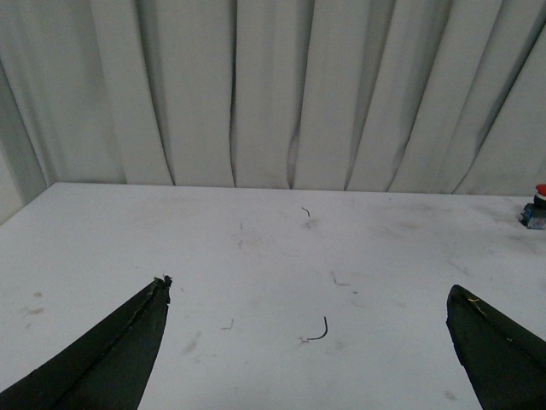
Along the viewing direction, how far away is point (x=103, y=94)? In mm, please.
Answer: 579
Along the viewing direction, how far away is point (x=135, y=272)? In mm, please.
Answer: 477
Along the viewing direction, how far away is point (x=372, y=386)? In mm, please.
Answer: 343
Along the viewing direction, how far away is point (x=222, y=329)? In mm, please.
Answer: 398
Along the viewing direction, how far away is point (x=55, y=247)? In mm, please.
Answer: 520
Along the viewing direction, how far away is point (x=18, y=351)? In mm, please.
Answer: 364
At what distance from the camera does point (x=136, y=264) appear? In mm, please.
Answer: 493
So how far is point (x=103, y=94) from point (x=55, y=247)? In mm, please.
Answer: 266
